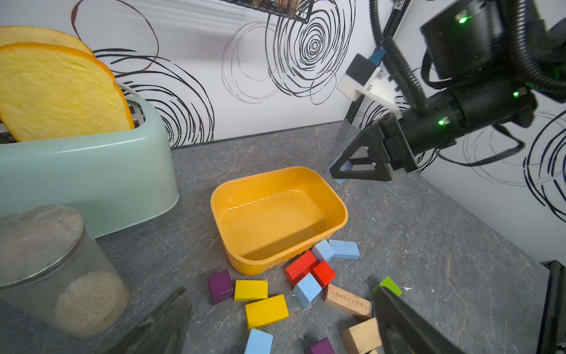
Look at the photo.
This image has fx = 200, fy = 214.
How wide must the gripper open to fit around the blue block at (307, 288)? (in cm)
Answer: 3.9 cm
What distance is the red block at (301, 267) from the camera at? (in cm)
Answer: That's 34.2 cm.
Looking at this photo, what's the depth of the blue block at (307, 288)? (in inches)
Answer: Roughly 12.0 in.
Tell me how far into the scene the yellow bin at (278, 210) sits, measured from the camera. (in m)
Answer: That's 0.431 m.
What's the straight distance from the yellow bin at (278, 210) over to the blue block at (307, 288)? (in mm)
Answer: 164 mm
